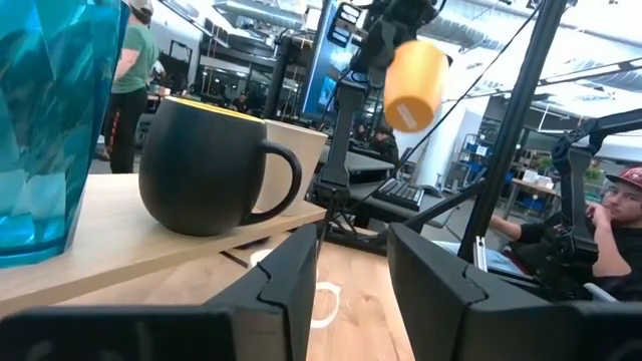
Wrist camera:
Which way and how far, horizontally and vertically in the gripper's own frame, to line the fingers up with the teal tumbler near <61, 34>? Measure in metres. left 0.143 meters / up 0.071 meters
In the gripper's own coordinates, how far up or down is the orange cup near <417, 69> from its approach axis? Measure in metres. up 0.052 meters
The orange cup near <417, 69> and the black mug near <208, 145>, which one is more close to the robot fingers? the black mug
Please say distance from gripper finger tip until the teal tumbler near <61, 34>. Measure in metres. 0.179 meters
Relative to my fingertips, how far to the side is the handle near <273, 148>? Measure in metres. left 0.053 meters
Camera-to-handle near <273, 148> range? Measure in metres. 0.277 meters
